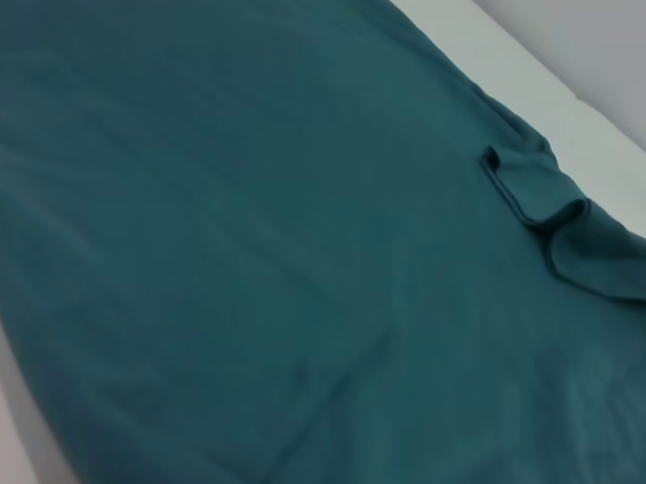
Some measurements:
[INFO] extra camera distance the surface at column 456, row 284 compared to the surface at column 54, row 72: 5.3 centimeters
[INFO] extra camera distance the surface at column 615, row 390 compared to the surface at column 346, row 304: 7.4 centimeters
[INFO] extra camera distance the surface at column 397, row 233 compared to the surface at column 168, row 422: 17.5 centimeters
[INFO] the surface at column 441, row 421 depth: 29.8 centimeters
